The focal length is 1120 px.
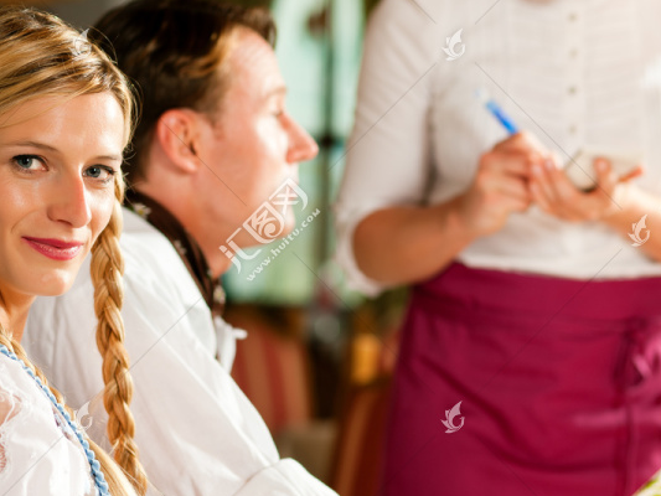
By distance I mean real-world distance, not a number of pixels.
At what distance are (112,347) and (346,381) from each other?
2.35m

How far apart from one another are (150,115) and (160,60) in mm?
60

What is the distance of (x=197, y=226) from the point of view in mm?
1210

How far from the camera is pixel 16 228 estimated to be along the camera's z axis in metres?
0.90

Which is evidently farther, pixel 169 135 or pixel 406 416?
pixel 406 416

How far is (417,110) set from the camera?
1.61 meters

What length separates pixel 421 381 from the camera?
1.61 meters

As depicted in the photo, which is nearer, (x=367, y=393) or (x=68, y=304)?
(x=68, y=304)

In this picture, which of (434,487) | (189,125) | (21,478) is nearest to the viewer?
(21,478)

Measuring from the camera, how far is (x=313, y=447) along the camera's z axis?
361 centimetres

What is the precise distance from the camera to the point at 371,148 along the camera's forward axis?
63.3 inches

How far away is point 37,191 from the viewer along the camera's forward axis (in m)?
0.90

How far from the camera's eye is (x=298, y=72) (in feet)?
21.4

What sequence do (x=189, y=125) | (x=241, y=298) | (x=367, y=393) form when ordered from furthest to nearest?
(x=241, y=298) → (x=367, y=393) → (x=189, y=125)

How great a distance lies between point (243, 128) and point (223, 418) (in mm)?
336

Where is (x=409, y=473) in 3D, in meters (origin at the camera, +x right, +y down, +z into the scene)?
(0.11, 0.32, 1.61)

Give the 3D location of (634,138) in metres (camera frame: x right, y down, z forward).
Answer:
(0.42, -0.15, 1.59)

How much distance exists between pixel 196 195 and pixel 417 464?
0.60 m

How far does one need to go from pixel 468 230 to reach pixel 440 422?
0.29 metres

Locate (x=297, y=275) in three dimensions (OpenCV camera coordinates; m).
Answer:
(-0.20, 0.16, 6.52)

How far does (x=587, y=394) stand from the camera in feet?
5.17

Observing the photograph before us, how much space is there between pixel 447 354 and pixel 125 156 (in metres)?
0.63

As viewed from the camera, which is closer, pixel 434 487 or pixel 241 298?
pixel 434 487
